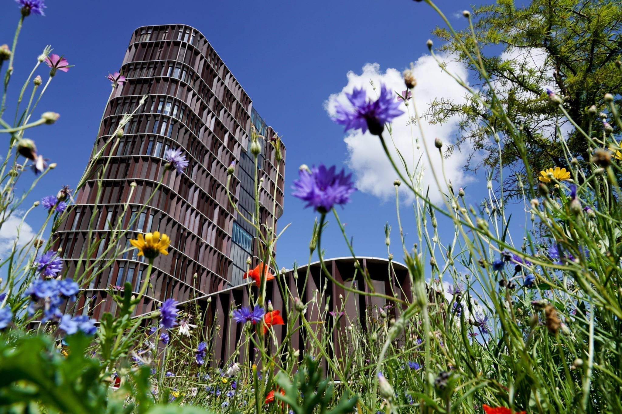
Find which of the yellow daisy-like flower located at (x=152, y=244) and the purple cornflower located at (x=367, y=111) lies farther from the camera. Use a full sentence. Out of the yellow daisy-like flower located at (x=152, y=244) and the purple cornflower located at (x=367, y=111), the one further from the camera is the yellow daisy-like flower.
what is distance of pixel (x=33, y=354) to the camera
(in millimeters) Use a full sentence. The z-distance from the camera to pixel (x=33, y=354) is 175 mm.
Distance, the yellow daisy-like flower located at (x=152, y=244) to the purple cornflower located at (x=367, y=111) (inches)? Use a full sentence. The straight-line distance between the yellow daisy-like flower located at (x=152, y=244) and the purple cornflower located at (x=367, y=111) is 9.9 in.
